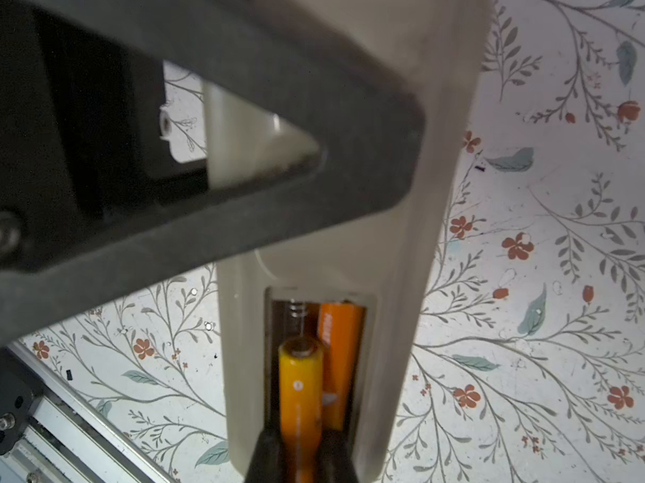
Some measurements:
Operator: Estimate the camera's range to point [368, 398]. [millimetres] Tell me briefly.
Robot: The camera sees point [368, 398] at a depth of 87 millimetres.
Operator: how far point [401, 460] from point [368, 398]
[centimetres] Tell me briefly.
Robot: The distance separating point [401, 460] and point [368, 398] is roughly 19.2 centimetres.
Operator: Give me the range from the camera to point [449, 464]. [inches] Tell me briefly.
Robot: Seen from the camera, point [449, 464] lies at a depth of 9.4 inches.
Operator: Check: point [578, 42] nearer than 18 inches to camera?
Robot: yes
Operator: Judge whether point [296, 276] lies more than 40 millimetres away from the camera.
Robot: yes
